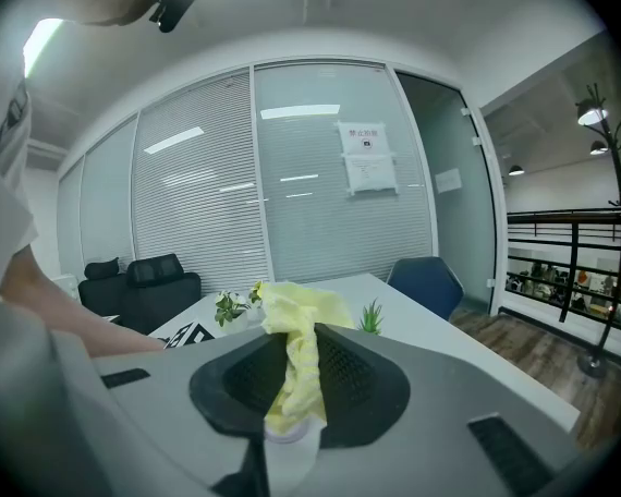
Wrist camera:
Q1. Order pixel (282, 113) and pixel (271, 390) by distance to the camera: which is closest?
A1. pixel (271, 390)

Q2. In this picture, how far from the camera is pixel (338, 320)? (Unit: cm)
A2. It's about 12.1 centimeters away.

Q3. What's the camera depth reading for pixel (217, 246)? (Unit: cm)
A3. That's 94.1 centimeters.

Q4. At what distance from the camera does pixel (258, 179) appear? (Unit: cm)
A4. The depth is 91.2 centimeters.

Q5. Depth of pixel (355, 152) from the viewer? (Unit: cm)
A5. That's 94.1 centimeters.

